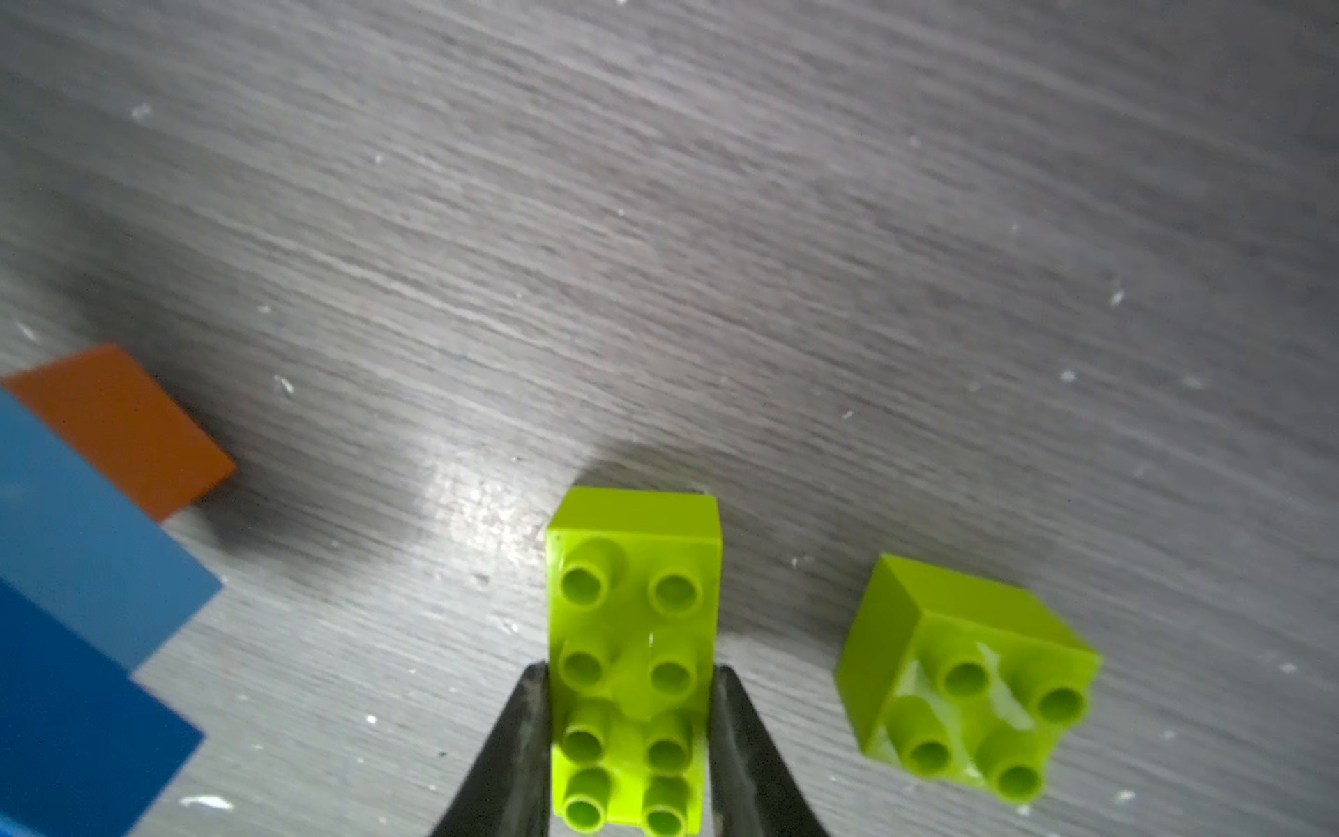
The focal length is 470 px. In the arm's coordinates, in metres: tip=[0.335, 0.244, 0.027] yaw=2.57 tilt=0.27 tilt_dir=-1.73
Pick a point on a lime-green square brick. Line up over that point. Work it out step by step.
Lime-green square brick: pixel (964, 681)
Spot straight below the gripper: (676, 692)
Error right in the picture ≈ 0.051 m
Error up in the picture ≈ 0.011 m
Picture right, in the arm's axes = (cos(yaw), sin(yaw)) = (cos(2.57), sin(2.57)) = (-0.841, 0.541)
Picture up, in the arm's axes = (-sin(yaw), cos(yaw)) = (-0.541, -0.841)
Move = error right · picture right + error up · picture up = 0.051 · (-0.841, 0.541) + 0.011 · (-0.541, -0.841) = (-0.049, 0.018) m
New position = tip + move = (0.335, 0.244) + (-0.049, 0.018) = (0.286, 0.262) m
Distance to move = √((-0.049)² + 0.018²) = 0.052 m
Already lined up (within 0.02 m)? 0.052 ≥ 0.02, so no
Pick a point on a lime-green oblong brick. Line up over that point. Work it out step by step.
Lime-green oblong brick: pixel (633, 579)
Spot straight below the gripper: (676, 692)
Error right in the picture ≈ -0.008 m
Error up in the picture ≈ 0.028 m
Picture right, in the arm's axes = (cos(yaw), sin(yaw)) = (cos(2.57), sin(2.57)) = (-0.841, 0.541)
Picture up, in the arm's axes = (-sin(yaw), cos(yaw)) = (-0.541, -0.841)
Move = error right · picture right + error up · picture up = -0.008 · (-0.841, 0.541) + 0.028 · (-0.541, -0.841) = (-0.008, -0.028) m
New position = tip + move = (0.335, 0.244) + (-0.008, -0.028) = (0.327, 0.216) m
Distance to move = √((-0.008)² + (-0.028)²) = 0.029 m
Already lined up (within 0.02 m)? 0.029 ≥ 0.02, so no
